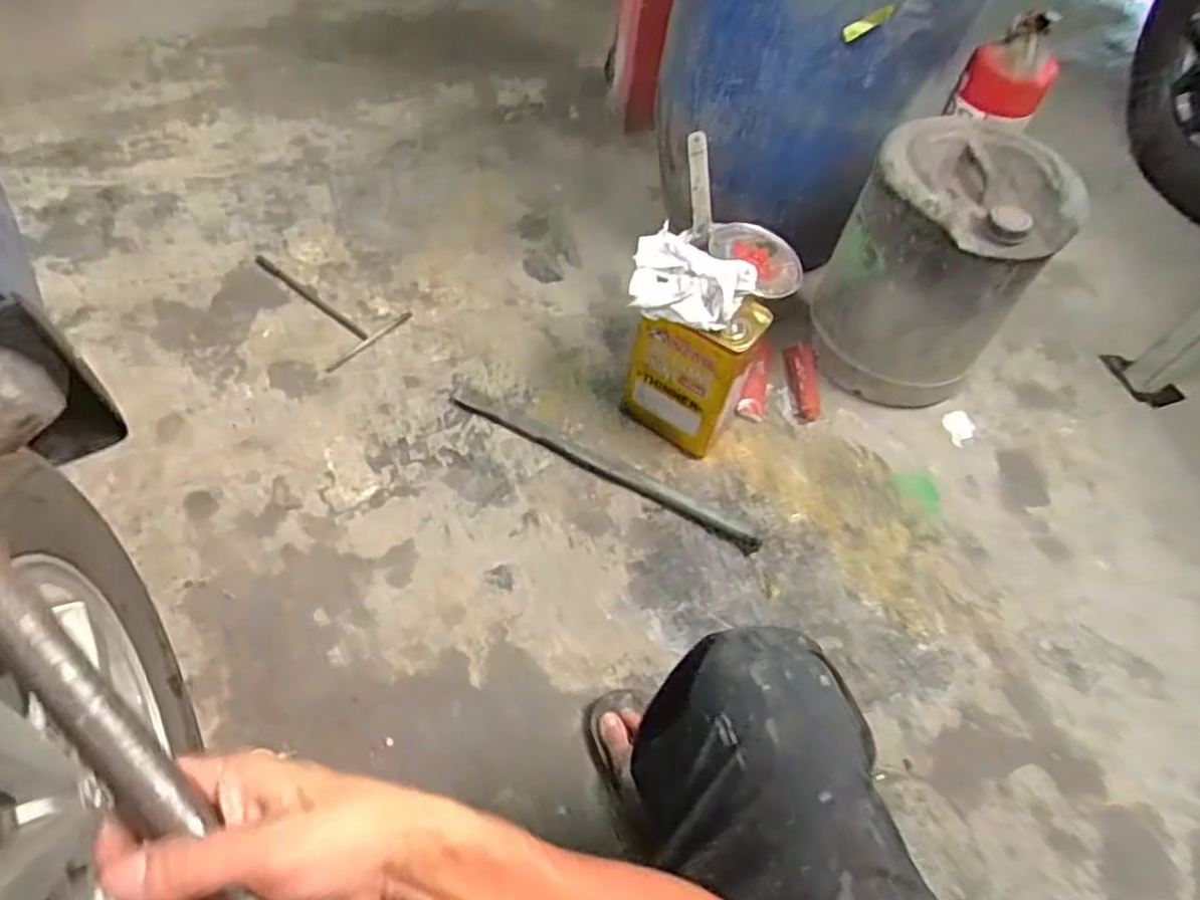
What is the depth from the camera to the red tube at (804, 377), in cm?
140.4
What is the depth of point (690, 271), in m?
1.07
